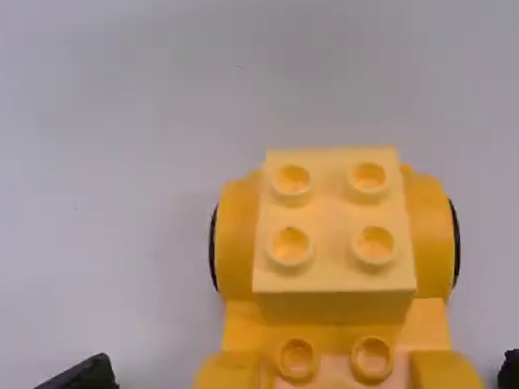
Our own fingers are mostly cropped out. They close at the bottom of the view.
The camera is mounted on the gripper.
Give me the fingertip distance to the pale yellow block at column 334, row 221. Round it. Tell me briefly.
Roughly 4cm.
